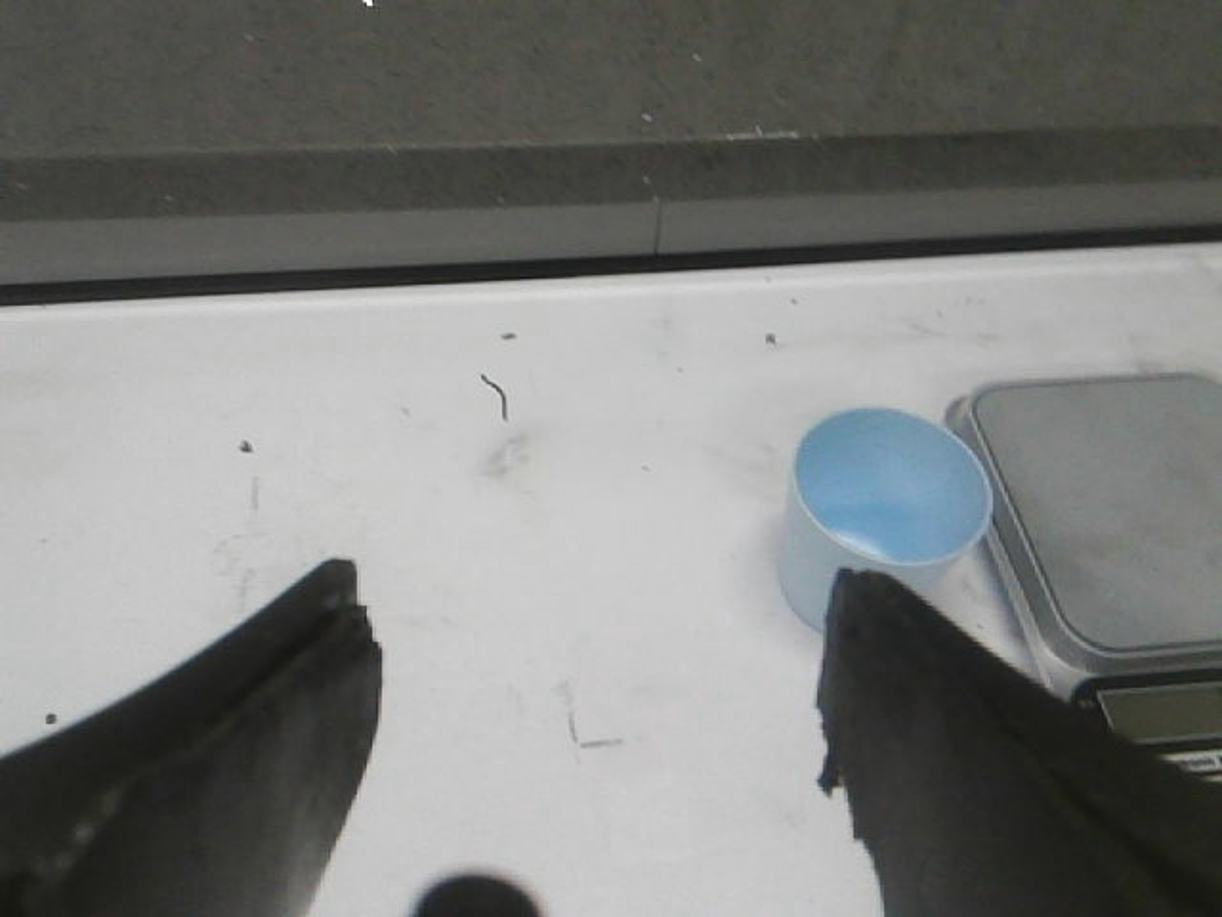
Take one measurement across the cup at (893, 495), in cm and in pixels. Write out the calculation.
Real size ≈ 8.2 cm
Endpoints: (784, 538), (978, 463)
Apparent size = √((978 - 784)² + (538 - 463)²) = 208 px
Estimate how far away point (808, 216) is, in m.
0.544
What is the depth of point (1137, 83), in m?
0.530
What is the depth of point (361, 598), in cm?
41.4
